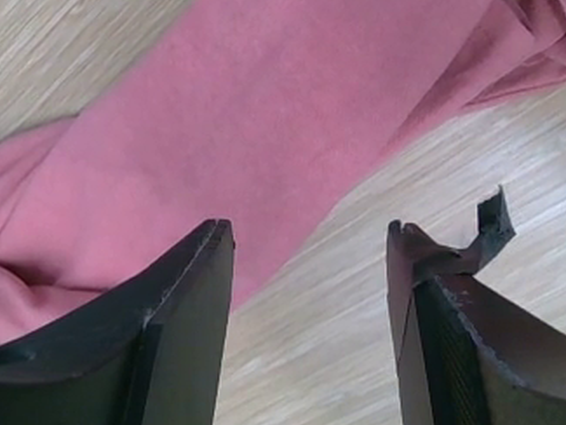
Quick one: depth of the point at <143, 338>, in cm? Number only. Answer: 8.4
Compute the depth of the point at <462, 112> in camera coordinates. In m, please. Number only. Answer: 0.276
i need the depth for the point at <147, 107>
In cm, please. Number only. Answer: 29.3
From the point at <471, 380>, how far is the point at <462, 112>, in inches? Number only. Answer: 8.5
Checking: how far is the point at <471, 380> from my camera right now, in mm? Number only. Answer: 75
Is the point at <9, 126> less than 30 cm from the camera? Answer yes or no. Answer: no
